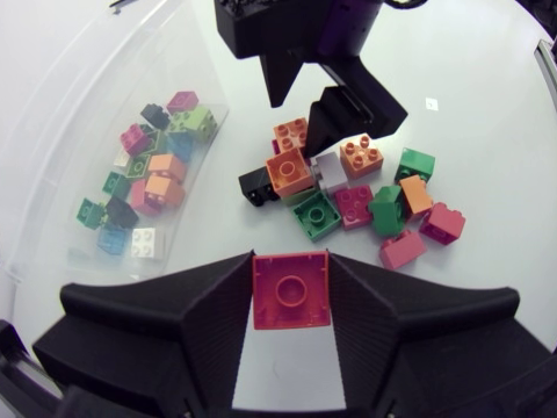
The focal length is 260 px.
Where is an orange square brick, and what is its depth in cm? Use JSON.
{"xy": [291, 179], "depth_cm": 21.7}
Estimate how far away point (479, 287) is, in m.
0.183
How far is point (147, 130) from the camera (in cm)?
19.1
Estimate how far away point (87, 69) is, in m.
0.231
